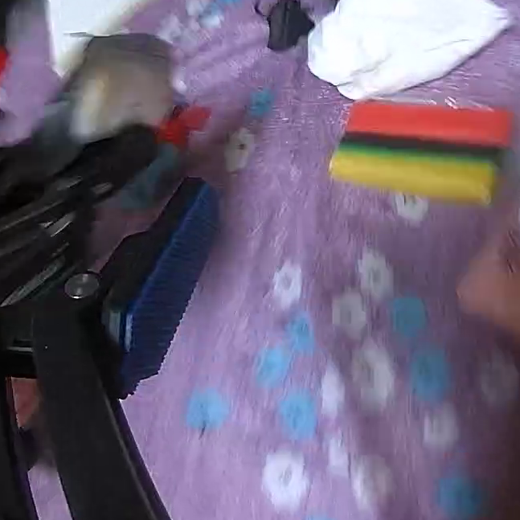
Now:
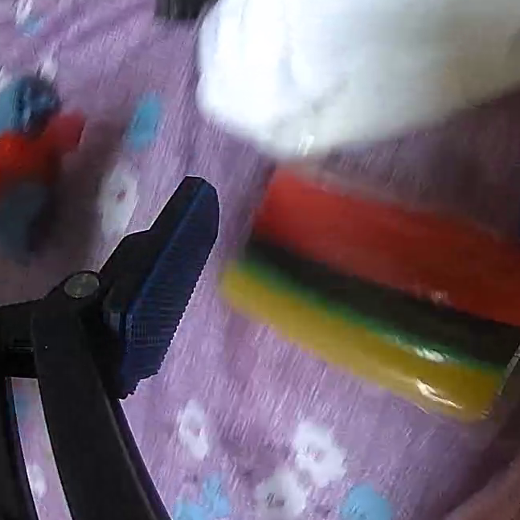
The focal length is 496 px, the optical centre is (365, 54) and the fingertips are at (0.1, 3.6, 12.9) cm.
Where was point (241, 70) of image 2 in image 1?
[336, 51]
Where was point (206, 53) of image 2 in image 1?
[313, 48]
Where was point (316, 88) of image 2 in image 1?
[378, 55]
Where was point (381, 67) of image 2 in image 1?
[411, 45]
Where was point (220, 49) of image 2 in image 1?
[324, 43]
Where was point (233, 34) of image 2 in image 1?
[331, 34]
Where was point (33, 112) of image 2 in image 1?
[166, 114]
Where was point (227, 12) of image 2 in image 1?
[327, 24]
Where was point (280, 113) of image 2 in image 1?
[358, 71]
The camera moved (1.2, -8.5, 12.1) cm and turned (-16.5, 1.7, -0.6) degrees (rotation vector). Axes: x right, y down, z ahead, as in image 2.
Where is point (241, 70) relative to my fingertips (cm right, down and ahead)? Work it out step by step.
Match in image 1: (336, 51)
Lens distortion: small
Without the rotation = (336, 51) rotated by (16.5, -1.7, 0.6) degrees = (320, -97)
Parallax in y = -97 − 70 = -167 px
Pixels from centre = -97 − 54 = -151 px
Depth = (focal length × move down − pixels from centre × move ahead) ÷ parallax = (496 × (-8.5) − (-151) × 12.1) ÷ (-167) = (-4216 − (-1827.1)) ÷ (-167) = -2388.9 ÷ (-167) = 14.3 cm
Right of the camera = (x − centre x) × depth ÷ focal length = (241 − 365) × 14.3 ÷ 496 = -3.6 cm
Down from the camera = (y − centre y) × depth ÷ focal length = (70 − 54) × 14.3 ÷ 496 = 0.5 cm
From the fingertips = (right, down, depth) − fingertips = (-3.6, 0.5, 14.3) − (0.1, 3.6, 12.9) = (-3.7, -3.1, 1.4) cm
Between the fingers? no
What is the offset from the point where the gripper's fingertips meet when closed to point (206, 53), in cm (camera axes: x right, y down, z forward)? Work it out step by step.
Match in image 1: (313, 48)
Lens distortion: small
Without the rotation = (313, 48) rotated by (16.5, -1.7, 0.6) degrees = (296, -100)
Parallax in y = -100 − 53 = -153 px
Pixels from centre = -100 − 54 = -154 px
Depth = (focal length × move down − pixels from centre × move ahead) ÷ parallax = (496 × (-8.5) − (-154) × 12.1) ÷ (-153) = (-4216 − (-1863.4)) ÷ (-153) = -2352.6 ÷ (-153) = 15.4 cm
Right of the camera ≈ -5.1 cm
Down from the camera ≈ 0.0 cm
From the fingertips = (right, down, depth) − fingertips = (-5.1, 0.0, 15.4) − (0.1, 3.6, 12.9) = (-5.2, -3.6, 2.5) cm
Between the fingers? no
